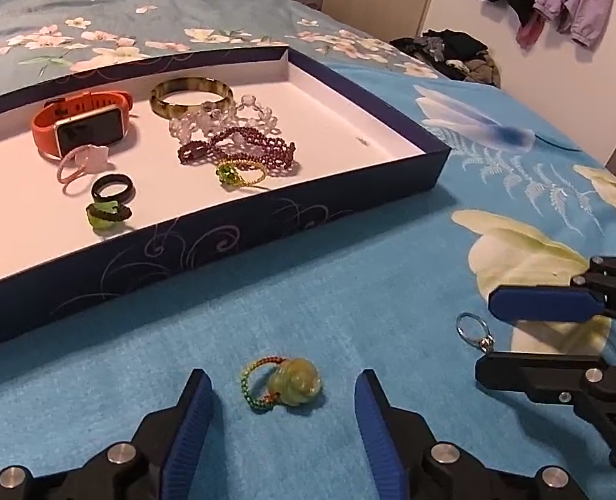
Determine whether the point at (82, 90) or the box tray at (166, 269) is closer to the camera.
The closer one is the box tray at (166, 269).

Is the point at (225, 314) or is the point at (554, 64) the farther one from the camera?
That would be the point at (554, 64).

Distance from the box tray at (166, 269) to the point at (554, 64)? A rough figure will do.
Approximately 69 in.

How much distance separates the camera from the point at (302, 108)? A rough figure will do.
11 in.

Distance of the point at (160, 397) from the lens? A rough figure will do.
That's 5 in.

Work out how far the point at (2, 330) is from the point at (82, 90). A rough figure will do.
8 in

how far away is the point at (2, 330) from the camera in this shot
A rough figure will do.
Depth: 4 in.

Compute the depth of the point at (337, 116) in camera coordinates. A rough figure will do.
Depth: 11 in.

